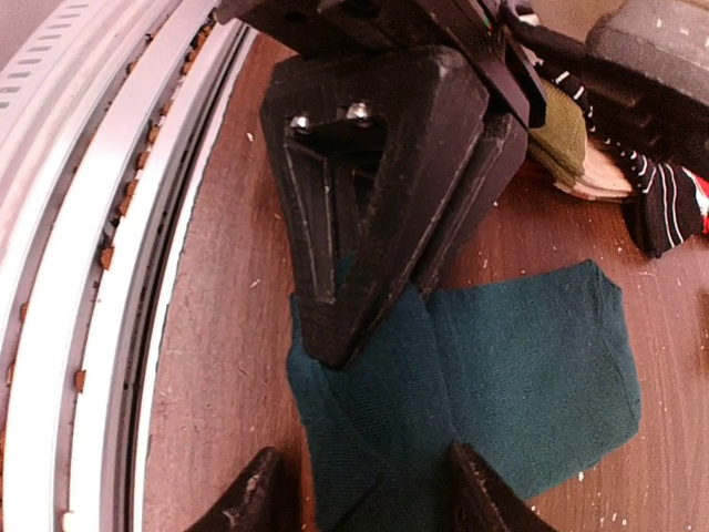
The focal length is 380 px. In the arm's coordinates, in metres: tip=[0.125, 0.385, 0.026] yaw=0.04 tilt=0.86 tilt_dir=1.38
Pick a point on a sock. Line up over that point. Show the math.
Sock: pixel (515, 370)
Going straight down, the gripper lands at: (365, 465)
Gap right in the image ≈ 0.064 m
Gap up in the image ≈ 0.027 m
Image right, in the arm's axes = (cos(yaw), sin(yaw)) = (cos(0.04), sin(0.04)) = (0.999, 0.040)
Image up, in the arm's axes = (-sin(yaw), cos(yaw)) = (-0.040, 0.999)
Move = gap right × image right + gap up × image up = 0.064 × (0.999, 0.040) + 0.027 × (-0.040, 0.999) = (0.063, 0.030) m
Target = tip + move = (0.125, 0.385) + (0.063, 0.030) = (0.188, 0.415) m
Distance to move = √(0.063² + 0.030²) = 0.070 m
Already lined up (within 0.02 m)? 0.070 ≥ 0.02, so no
